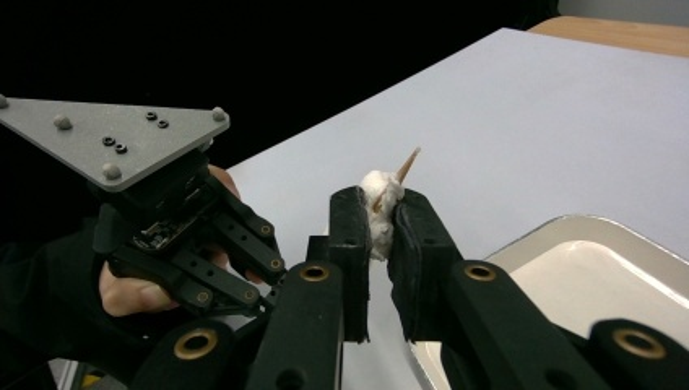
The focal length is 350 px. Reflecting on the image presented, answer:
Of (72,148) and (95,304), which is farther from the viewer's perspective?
(95,304)

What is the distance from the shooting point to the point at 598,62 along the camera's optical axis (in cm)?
38.2

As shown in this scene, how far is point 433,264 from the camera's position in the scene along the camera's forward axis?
0.077 meters

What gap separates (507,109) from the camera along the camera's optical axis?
37.6 cm

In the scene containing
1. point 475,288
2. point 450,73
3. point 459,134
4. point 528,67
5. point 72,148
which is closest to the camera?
point 475,288

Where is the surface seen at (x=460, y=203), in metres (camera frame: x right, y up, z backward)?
(0.099, -0.008, -0.299)

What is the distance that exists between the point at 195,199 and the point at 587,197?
26.9cm

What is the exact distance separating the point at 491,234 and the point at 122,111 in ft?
0.805

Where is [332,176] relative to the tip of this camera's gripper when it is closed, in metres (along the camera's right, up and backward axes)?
(-0.022, 0.027, -0.283)

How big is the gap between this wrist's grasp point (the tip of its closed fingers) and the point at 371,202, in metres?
0.005

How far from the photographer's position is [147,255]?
0.174m

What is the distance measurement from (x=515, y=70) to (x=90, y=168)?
17.69 inches

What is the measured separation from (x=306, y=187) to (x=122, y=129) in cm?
25.1

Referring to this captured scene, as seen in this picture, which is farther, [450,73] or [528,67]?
[450,73]

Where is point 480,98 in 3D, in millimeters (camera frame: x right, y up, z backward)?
(160, 113, -413)

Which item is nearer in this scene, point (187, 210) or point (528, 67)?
point (187, 210)

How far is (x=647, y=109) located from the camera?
11.99 inches

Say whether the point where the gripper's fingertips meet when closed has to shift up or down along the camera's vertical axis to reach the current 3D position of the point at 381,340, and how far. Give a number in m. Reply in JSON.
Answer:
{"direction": "down", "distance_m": 0.090}

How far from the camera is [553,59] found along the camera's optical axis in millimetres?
421

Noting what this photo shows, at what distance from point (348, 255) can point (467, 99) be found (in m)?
0.390

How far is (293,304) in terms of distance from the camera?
0.204ft

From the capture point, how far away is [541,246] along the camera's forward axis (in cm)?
23.4

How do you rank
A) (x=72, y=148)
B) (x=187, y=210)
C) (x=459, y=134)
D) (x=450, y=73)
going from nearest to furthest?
(x=72, y=148)
(x=187, y=210)
(x=459, y=134)
(x=450, y=73)

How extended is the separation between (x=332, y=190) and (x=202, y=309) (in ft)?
0.706

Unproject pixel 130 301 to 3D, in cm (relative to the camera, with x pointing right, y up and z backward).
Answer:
(-11.4, -5.7, -18.8)

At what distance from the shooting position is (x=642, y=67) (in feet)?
1.146

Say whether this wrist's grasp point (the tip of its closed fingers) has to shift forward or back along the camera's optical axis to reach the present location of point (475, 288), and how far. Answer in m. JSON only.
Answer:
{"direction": "back", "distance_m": 0.048}
